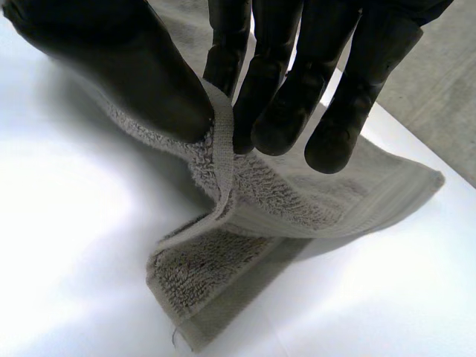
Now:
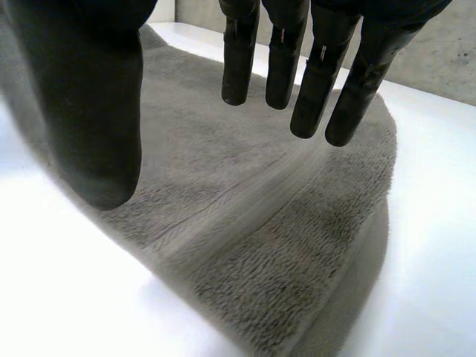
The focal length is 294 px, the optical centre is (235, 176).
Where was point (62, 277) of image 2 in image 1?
[14, 275]
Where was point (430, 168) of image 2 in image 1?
[443, 292]
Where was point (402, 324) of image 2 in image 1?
out of view
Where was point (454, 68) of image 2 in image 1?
out of view
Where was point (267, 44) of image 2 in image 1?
[341, 70]
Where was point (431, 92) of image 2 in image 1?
out of view
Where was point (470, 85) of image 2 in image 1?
out of view
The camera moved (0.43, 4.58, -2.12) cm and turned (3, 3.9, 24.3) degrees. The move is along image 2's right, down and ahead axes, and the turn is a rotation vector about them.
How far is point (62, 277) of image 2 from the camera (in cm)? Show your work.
Same point in image 1: (14, 275)
Lens distortion: small
Without the rotation = (14, 275) rotated by (-3, -3.9, -24.3) degrees = (45, 392)
Parallax in y = 392 − 277 = 115 px
Pixels from centre = 392 − 176 = 216 px
Depth = (focal length × move down − pixels from centre × move ahead) ÷ parallax = (294 × 4.58 − 216 × (-2.12)) ÷ 115 = (1346.52 − (-457.92)) ÷ 115 = 1804.44 ÷ 115 = 15.7 cm
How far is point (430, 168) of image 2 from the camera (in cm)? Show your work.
Same point in image 1: (443, 292)
Lens distortion: small
Without the rotation = (443, 292) rotated by (-3, -3.9, -24.3) degrees = (448, 214)
Parallax in y = 214 − 168 = 46 px
Pixels from centre = 214 − 176 = 38 px
Depth = (focal length × move down − pixels from centre × move ahead) ÷ parallax = (294 × 4.58 − 38 × (-2.12)) ÷ 46 = (1346.52 − (-80.56)) ÷ 46 = 1427.08 ÷ 46 = 31.0 cm
